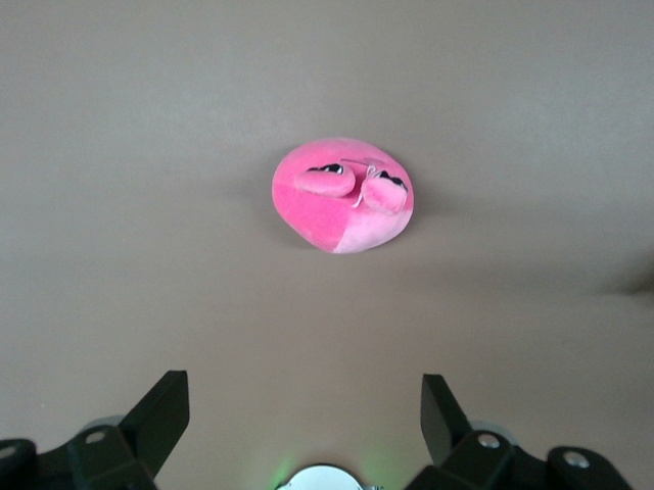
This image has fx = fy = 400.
point x=79, y=81 depth from viewpoint: 578 mm.
the pink toy at x=343, y=195 depth from viewpoint: 411 mm.
closer to camera (point x=549, y=236 vs point x=44, y=432): Point x=549, y=236.
the pink toy at x=343, y=195 to point x=447, y=304 dist: 293 mm.
